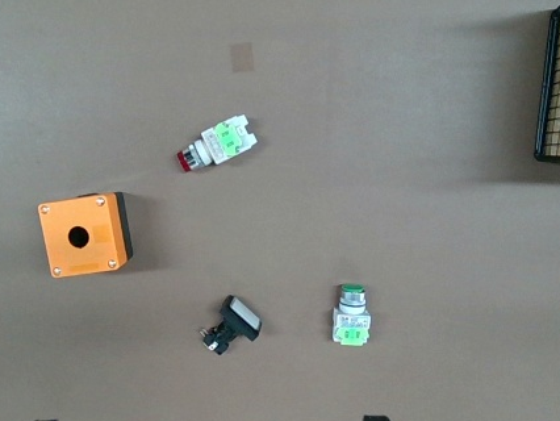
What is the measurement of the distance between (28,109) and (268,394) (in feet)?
1.39

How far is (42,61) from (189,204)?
0.726 ft

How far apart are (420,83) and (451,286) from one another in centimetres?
22.9

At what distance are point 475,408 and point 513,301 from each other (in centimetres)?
13.6

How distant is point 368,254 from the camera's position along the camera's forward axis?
58.2 centimetres

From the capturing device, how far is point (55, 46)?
54.0 centimetres

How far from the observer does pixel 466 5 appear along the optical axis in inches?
21.92

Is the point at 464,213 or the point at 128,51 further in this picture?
the point at 464,213

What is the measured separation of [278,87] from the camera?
0.56 meters

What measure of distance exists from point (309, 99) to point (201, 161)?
13.4 cm

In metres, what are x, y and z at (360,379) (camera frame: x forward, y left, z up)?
(0.598, -0.095, -0.199)

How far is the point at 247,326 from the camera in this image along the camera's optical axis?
1.818 ft

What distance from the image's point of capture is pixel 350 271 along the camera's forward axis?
0.58m

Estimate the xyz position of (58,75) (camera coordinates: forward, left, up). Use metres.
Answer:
(0.543, 0.241, 0.146)

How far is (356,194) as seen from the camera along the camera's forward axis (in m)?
0.57

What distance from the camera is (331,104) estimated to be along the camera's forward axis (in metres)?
0.56

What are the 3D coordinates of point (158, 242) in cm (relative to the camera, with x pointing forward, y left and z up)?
(56.9, 13.8, -3.7)

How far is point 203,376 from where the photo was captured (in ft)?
1.94

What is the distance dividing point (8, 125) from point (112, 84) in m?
0.12

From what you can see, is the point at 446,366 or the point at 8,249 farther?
the point at 446,366
